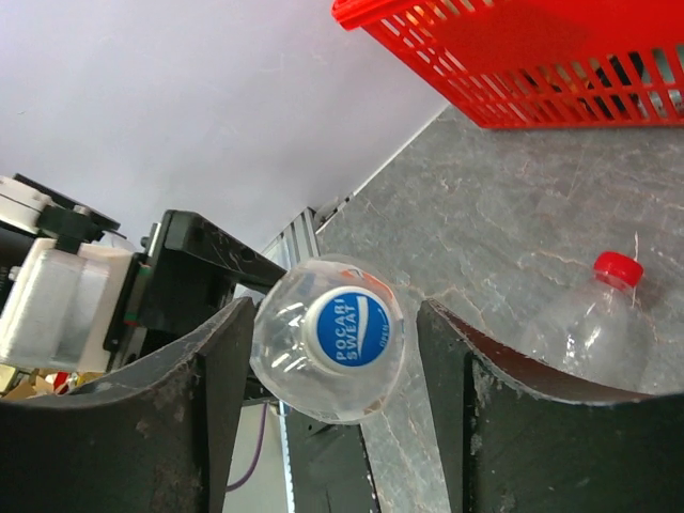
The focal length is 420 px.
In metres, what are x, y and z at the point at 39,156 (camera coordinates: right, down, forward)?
(-0.461, -0.155, 0.633)

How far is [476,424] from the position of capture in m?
0.090

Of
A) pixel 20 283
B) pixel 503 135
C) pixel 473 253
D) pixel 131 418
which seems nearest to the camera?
pixel 131 418

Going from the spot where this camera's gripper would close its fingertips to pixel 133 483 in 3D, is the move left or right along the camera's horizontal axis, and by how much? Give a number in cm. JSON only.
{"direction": "left", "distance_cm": 3.1}

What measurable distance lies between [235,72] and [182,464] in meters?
0.620

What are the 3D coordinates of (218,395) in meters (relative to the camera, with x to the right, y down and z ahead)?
(-0.031, 0.036, 0.108)

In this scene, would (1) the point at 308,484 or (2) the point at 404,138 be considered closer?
(1) the point at 308,484

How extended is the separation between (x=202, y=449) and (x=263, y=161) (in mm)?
654

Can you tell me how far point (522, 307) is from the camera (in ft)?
1.297

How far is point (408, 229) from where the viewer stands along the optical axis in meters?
0.559

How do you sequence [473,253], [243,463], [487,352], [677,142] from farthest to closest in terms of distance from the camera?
[243,463] → [473,253] → [677,142] → [487,352]

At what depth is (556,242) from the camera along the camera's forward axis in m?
0.399

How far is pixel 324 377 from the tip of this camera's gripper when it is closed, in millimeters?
30

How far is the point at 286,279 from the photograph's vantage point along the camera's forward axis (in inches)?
7.49

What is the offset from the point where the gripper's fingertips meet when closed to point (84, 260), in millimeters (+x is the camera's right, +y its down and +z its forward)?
(-94, -17, 7)

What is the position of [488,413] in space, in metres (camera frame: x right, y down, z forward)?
(0.029, 0.031, 0.082)

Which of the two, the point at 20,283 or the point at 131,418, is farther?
the point at 20,283

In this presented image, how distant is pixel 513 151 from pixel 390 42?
0.619 feet

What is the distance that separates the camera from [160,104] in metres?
0.616

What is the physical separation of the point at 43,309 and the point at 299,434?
437mm

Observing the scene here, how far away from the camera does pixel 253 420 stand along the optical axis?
2.021 feet

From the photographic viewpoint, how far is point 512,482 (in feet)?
0.239

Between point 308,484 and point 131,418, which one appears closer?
point 131,418

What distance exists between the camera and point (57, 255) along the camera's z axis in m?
0.150

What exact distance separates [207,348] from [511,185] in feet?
1.454

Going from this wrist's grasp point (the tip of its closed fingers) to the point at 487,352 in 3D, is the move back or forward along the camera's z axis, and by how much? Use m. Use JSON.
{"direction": "back", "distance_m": 0.055}

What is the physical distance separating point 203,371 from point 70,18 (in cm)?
62.6
